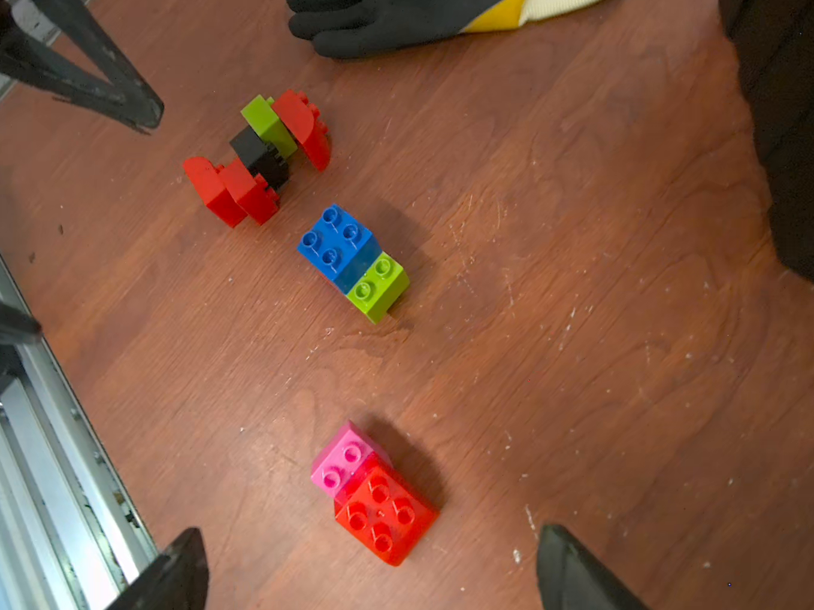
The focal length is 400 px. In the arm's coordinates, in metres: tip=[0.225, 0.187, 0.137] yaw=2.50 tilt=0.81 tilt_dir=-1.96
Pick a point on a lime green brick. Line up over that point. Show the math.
Lime green brick: at (378, 289)
Spot straight below the gripper: (439, 502)
Offset right in the image: about -0.025 m
Offset up in the image: about 0.101 m
Image right, in the arm's axes = (cos(yaw), sin(yaw)) = (cos(2.50), sin(2.50)) = (-0.801, 0.598)
Image up, in the arm's axes = (-sin(yaw), cos(yaw)) = (-0.598, -0.801)
Move = offset right * image right + offset up * image up = -0.025 * (-0.801, 0.598) + 0.101 * (-0.598, -0.801) = (-0.040, -0.096) m
Target = tip + move = (0.225, 0.187) + (-0.040, -0.096) = (0.185, 0.091) m
Distance to move = sqrt((-0.040)^2 + (-0.096)^2) = 0.104 m
Lined up before moving (within 0.02 m)? 0.104 >= 0.02, so no
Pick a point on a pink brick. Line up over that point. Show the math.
Pink brick: at (350, 449)
Spot straight below the gripper: (439, 502)
Offset right in the image: about -0.042 m
Offset up in the image: about 0.025 m
Image right, in the arm's axes = (cos(yaw), sin(yaw)) = (cos(2.50), sin(2.50)) = (-0.801, 0.598)
Image up, in the arm's axes = (-sin(yaw), cos(yaw)) = (-0.598, -0.801)
Move = offset right * image right + offset up * image up = -0.042 * (-0.801, 0.598) + 0.025 * (-0.598, -0.801) = (0.019, -0.045) m
Target = tip + move = (0.225, 0.187) + (0.019, -0.045) = (0.244, 0.142) m
Distance to move = sqrt(0.019^2 + (-0.045)^2) = 0.049 m
Lined up before moving (within 0.02 m)? 0.049 >= 0.02, so no
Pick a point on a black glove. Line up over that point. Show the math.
Black glove: at (366, 12)
Spot straight below the gripper: (439, 502)
Offset right in the image: about -0.038 m
Offset up in the image: about 0.315 m
Image right, in the arm's axes = (cos(yaw), sin(yaw)) = (cos(2.50), sin(2.50)) = (-0.801, 0.598)
Image up, in the arm's axes = (-sin(yaw), cos(yaw)) = (-0.598, -0.801)
Move = offset right * image right + offset up * image up = -0.038 * (-0.801, 0.598) + 0.315 * (-0.598, -0.801) = (-0.158, -0.275) m
Target = tip + move = (0.225, 0.187) + (-0.158, -0.275) = (0.067, -0.088) m
Distance to move = sqrt((-0.158)^2 + (-0.275)^2) = 0.317 m
Lined up before moving (within 0.02 m)? 0.317 >= 0.02, so no
